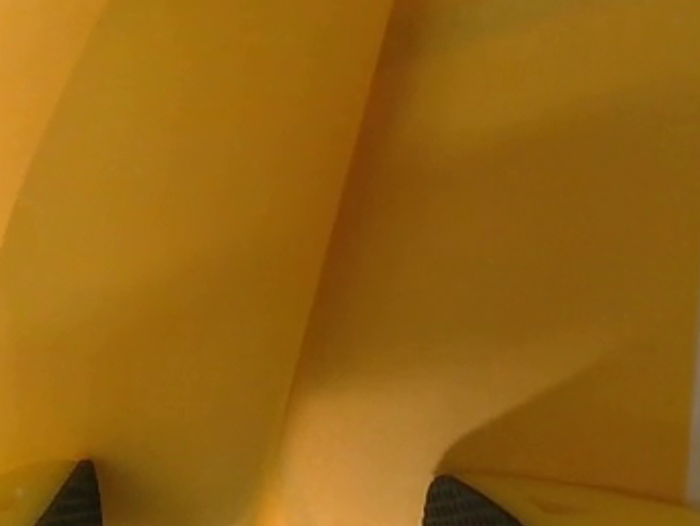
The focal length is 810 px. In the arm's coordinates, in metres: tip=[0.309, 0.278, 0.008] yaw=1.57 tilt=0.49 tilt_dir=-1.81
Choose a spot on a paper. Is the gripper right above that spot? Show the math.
Paper: pixel (271, 328)
Where the gripper would land: (297, 475)
Gap right in the image ≈ -0.001 m
Gap up in the image ≈ 0.021 m
Image right, in the arm's axes = (cos(yaw), sin(yaw)) = (cos(1.57), sin(1.57)) = (0.001, 1.000)
Image up, in the arm's axes = (-sin(yaw), cos(yaw)) = (-1.000, 0.001)
Move = gap right × image right + gap up × image up = -0.001 × (0.001, 1.000) + 0.021 × (-1.000, 0.001) = (-0.021, -0.001) m
New position = tip + move = (0.309, 0.278) + (-0.021, -0.001) = (0.288, 0.277) m
Distance to move = √((-0.021)² + (-0.001)²) = 0.021 m
Lined up (within 0.02 m)? 0.021 ≥ 0.02, so no
